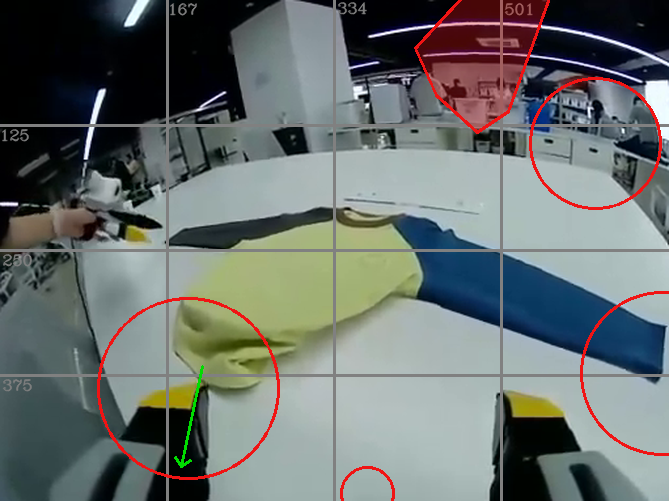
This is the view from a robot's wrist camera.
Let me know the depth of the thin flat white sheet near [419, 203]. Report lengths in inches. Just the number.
20

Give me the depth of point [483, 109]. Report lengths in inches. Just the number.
72

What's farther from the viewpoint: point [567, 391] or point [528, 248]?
point [528, 248]

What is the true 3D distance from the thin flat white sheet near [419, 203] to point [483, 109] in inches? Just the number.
80

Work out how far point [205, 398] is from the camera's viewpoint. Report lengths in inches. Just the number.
4

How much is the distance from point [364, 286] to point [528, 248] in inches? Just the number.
9

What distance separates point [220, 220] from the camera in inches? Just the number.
26

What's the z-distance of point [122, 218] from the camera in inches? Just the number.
17

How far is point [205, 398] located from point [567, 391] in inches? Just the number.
10

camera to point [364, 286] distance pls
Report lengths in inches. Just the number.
12

